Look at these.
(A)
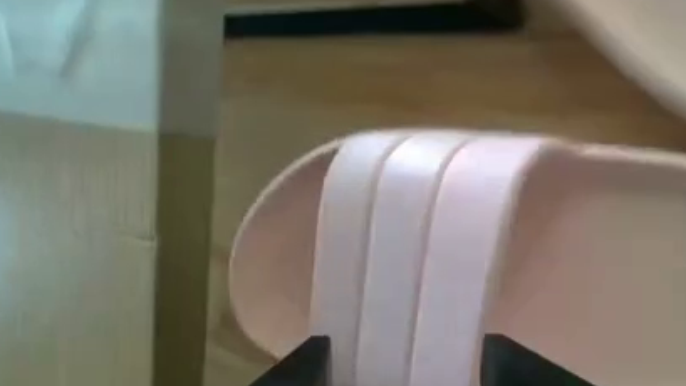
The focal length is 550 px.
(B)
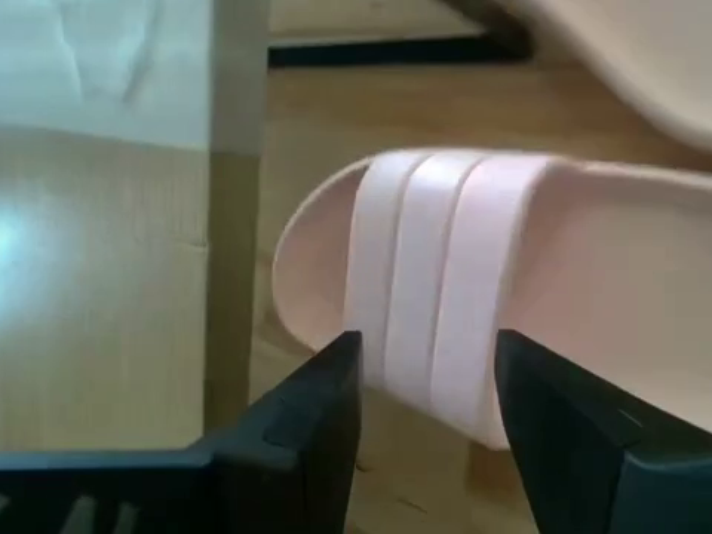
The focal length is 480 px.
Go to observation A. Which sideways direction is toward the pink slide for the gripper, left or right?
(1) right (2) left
(1) right
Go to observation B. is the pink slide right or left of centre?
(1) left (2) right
(2) right
